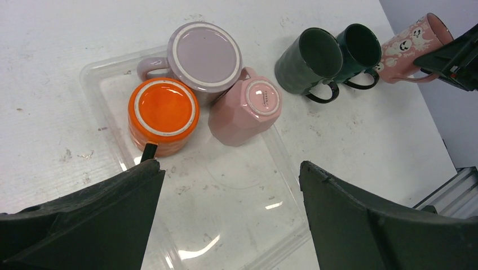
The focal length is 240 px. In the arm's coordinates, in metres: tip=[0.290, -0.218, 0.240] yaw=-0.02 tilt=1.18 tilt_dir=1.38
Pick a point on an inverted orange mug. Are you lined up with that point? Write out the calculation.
Inverted orange mug: pixel (163, 109)
Going straight down, the gripper lands at: (176, 186)
Gap right in the picture: about -0.033 m
Gap up in the picture: about 0.082 m
Picture right, in the arm's axes = (cos(yaw), sin(yaw)) = (cos(-0.02), sin(-0.02)) = (1.000, -0.020)
Picture up, in the arm's axes = (-sin(yaw), cos(yaw)) = (0.020, 1.000)
Move = gap right * picture right + gap up * picture up = -0.033 * (1.000, -0.020) + 0.082 * (0.020, 1.000) = (-0.031, 0.083) m
Target = tip + move = (0.290, -0.218) + (-0.031, 0.083) = (0.259, -0.135) m
Distance to move = sqrt((-0.031)^2 + 0.083^2) = 0.089 m
Lined up (within 0.02 m)? 0.089 >= 0.02, so no
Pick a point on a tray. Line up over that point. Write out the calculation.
Tray: pixel (237, 185)
Going straight down, the gripper lands at: (176, 186)
Gap right in the picture: about 0.094 m
Gap up in the picture: about 0.004 m
Picture right, in the arm's axes = (cos(yaw), sin(yaw)) = (cos(-0.02), sin(-0.02)) = (1.000, -0.020)
Picture up, in the arm's axes = (-sin(yaw), cos(yaw)) = (0.020, 1.000)
Move = gap right * picture right + gap up * picture up = 0.094 * (1.000, -0.020) + 0.004 * (0.020, 1.000) = (0.094, 0.002) m
Target = tip + move = (0.290, -0.218) + (0.094, 0.002) = (0.384, -0.216) m
Distance to move = sqrt(0.094^2 + 0.002^2) = 0.094 m
Lined up already (within 0.02 m)? 0.094 >= 0.02, so no
